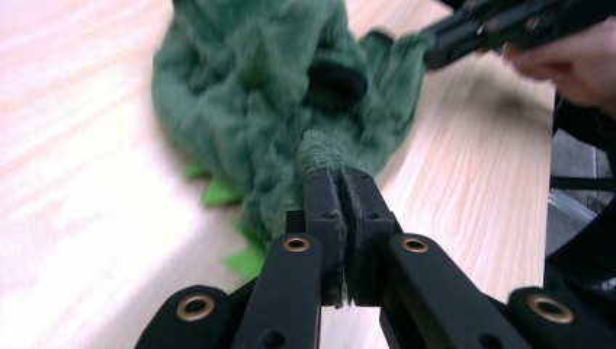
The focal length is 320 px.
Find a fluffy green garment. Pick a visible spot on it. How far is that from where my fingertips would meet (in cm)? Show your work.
Where the fingertips would meet: pixel (336, 192), depth ≈ 11.2 cm
Fluffy green garment: pixel (285, 98), depth ≈ 16.8 cm
Ahead = object depth - fingertip depth = 16.8 - 11.2 = 5.6 cm
Right of the fingertips ≈ -2.2 cm
Down from the fingertips ≈ -4.7 cm
Total distance = √(ahead² + right² + down²) = √(5.6² + (-2.2)² + (-4.7)²) = 7.6 cm
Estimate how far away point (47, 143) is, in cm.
16.3
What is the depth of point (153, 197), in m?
0.164
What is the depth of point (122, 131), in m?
0.179
